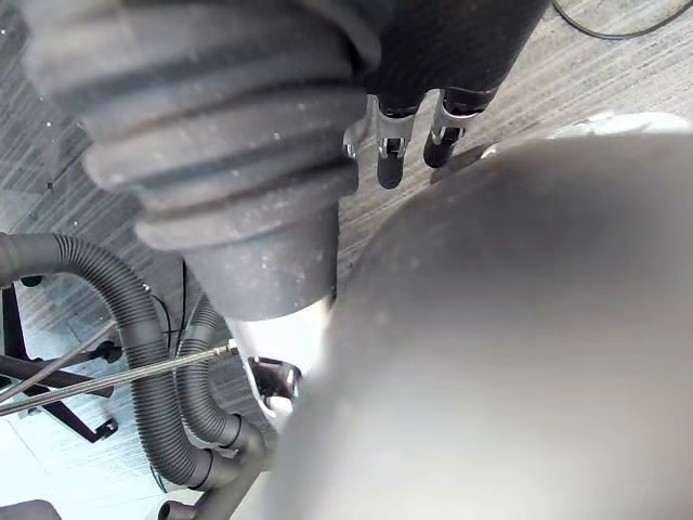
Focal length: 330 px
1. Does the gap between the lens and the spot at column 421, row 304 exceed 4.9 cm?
Yes.
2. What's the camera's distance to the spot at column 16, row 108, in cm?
81.8
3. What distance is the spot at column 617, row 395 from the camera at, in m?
0.055
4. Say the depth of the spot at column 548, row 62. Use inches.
18.9
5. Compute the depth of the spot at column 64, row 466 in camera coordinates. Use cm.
116.5
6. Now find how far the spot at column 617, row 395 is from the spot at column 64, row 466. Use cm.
165.7
